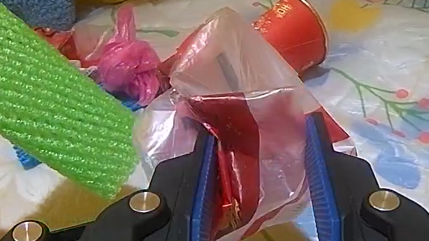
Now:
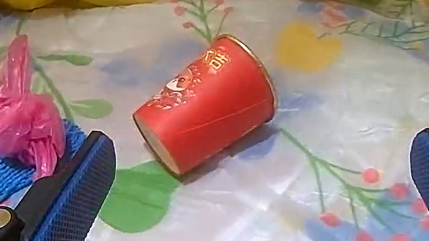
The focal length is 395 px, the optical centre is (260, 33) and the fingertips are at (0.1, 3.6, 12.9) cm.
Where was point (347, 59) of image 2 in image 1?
[384, 20]
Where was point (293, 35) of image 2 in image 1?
[341, 6]
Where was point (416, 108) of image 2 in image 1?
out of view
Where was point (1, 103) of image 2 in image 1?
[114, 46]
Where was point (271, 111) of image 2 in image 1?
[324, 50]
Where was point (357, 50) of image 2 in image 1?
[393, 14]
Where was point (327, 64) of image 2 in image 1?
[368, 24]
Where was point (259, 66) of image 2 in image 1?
[314, 13]
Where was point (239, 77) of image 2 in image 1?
[299, 20]
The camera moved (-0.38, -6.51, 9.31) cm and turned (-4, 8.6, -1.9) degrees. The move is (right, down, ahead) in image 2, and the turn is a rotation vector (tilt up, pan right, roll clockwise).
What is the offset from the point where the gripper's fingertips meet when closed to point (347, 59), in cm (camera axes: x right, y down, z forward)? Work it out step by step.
Same point in image 1: (384, 20)
Lens distortion: small
With the camera's turn undone = (384, 20) rotated by (4, -8.6, 1.9) degrees = (323, -4)
Parallax in y = -4 - 59 = -63 px
Pixels from centre = -4 - 33 = -37 px
Depth = (focal length * move down - pixels from centre * move ahead) / parallax = (395 * (-6.51) - (-37) * 9.31) / (-63) = (-2571.45 - (-344.47)) / (-63) = -2226.98 / (-63) = 35.3 cm
Right of the camera = (x - centre x) * depth / focal length = (347 - 260) * 35.3 / 395 = 7.8 cm
Down from the camera = (y - centre y) * depth / focal length = (59 - 33) * 35.3 / 395 = 2.3 cm
Offset = (right, down, depth) - fingertips = (7.8, 2.3, 35.3) - (0.1, 3.6, 12.9) = (7.7, -1.3, 22.4) cm
Would closing now pinch that exact spot? no
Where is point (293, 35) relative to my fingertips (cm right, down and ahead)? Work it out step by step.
Same point in image 1: (341, 6)
Lens distortion: small
With the camera's turn undone = (341, 6) rotated by (4, -8.6, 1.9) degrees = (282, -19)
Parallax in y = -19 - 35 = -54 px
Pixels from centre = -19 - 33 = -52 px
Depth = (focal length * move down - pixels from centre * move ahead) / parallax = (395 * (-6.51) - (-52) * 9.31) / (-54) = (-2571.45 - (-484.12)) / (-54) = -2087.33 / (-54) = 38.7 cm
Right of the camera = (x - centre x) * depth / focal length = (293 - 260) * 38.7 / 395 = 3.2 cm
Down from the camera = (y - centre y) * depth / focal length = (35 - 33) * 38.7 / 395 = 0.2 cm
Offset = (right, down, depth) - fingertips = (3.2, 0.2, 38.7) - (0.1, 3.6, 12.9) = (3.1, -3.4, 25.8) cm
Would closing now pinch that exact spot? no
